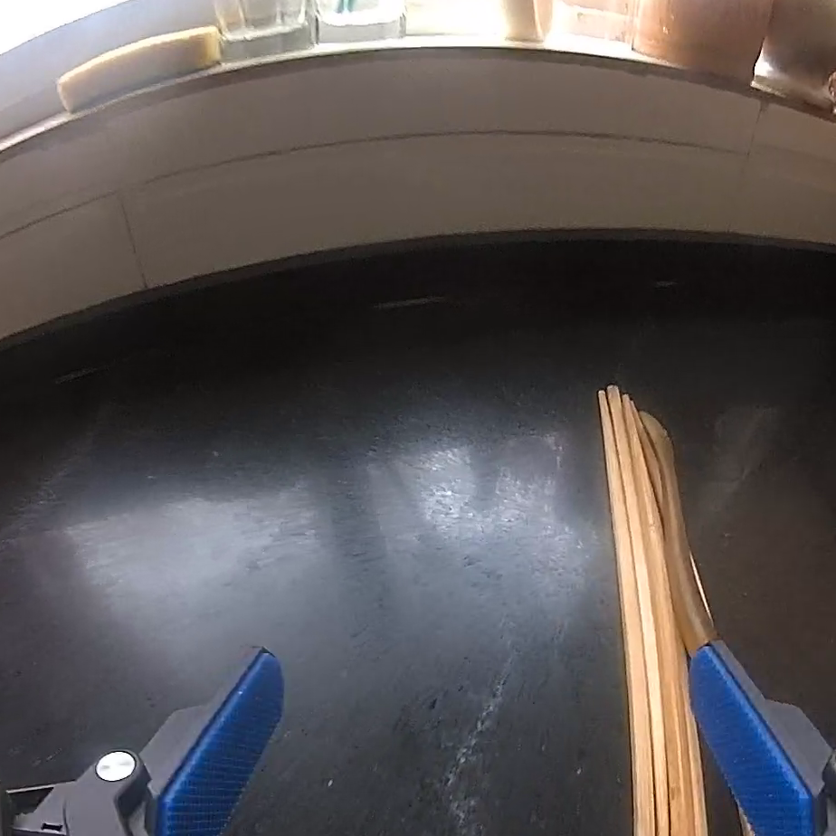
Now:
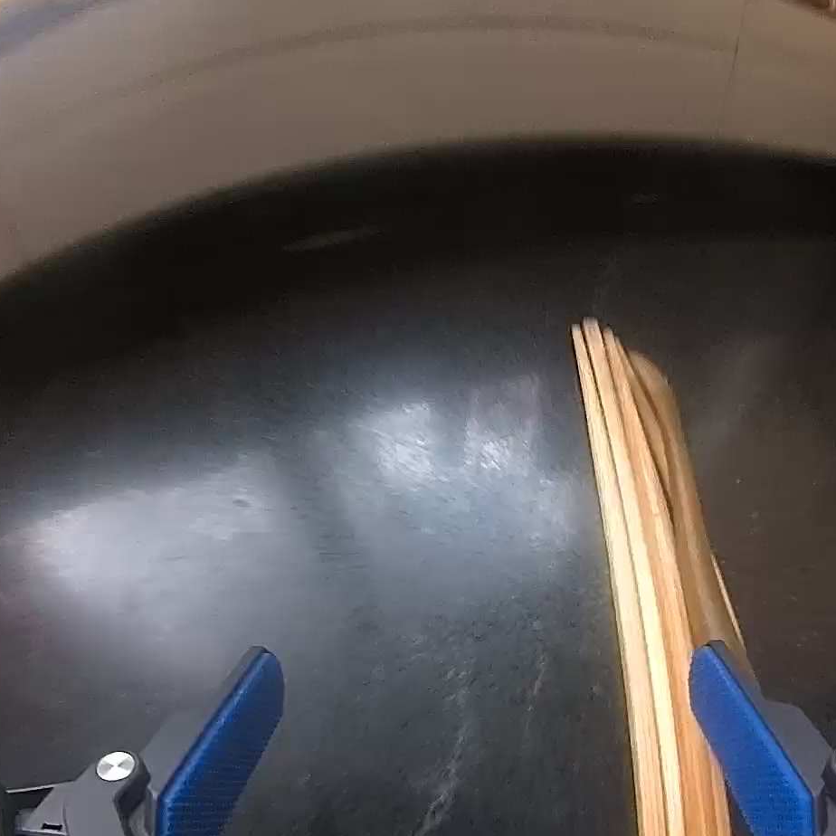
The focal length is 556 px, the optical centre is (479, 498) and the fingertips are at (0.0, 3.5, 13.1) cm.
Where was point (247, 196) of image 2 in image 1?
[332, 262]
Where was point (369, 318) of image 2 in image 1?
[424, 377]
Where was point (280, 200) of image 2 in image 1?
[359, 268]
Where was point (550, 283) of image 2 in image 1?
[582, 354]
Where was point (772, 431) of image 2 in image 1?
[770, 492]
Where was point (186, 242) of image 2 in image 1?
[276, 294]
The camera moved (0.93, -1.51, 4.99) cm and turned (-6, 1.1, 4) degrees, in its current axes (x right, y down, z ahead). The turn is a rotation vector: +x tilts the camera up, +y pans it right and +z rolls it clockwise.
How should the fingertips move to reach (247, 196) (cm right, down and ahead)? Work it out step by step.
In image 1: (332, 262)
Lens distortion: too large to triangulate
Depth ≈ 24.2 cm
Right of the camera ≈ -12.2 cm
Down from the camera ≈ -15.8 cm
Offset = (right, down, depth) - fingertips = (-12.2, -15.8, 24.2) - (0.0, 3.5, 13.1) = (-12.2, -19.3, 11.1) cm
If I closed now, would that point be between the fingertips? no
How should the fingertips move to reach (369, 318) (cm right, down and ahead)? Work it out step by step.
In image 1: (424, 377)
Lens distortion: too large to triangulate
Depth ≈ 23.7 cm
Right of the camera ≈ -4.9 cm
Down from the camera ≈ -8.1 cm
Offset = (right, down, depth) - fingertips = (-4.9, -8.1, 23.7) - (0.0, 3.5, 13.1) = (-4.9, -11.6, 10.6) cm
If I closed now, would that point be between the fingertips? no
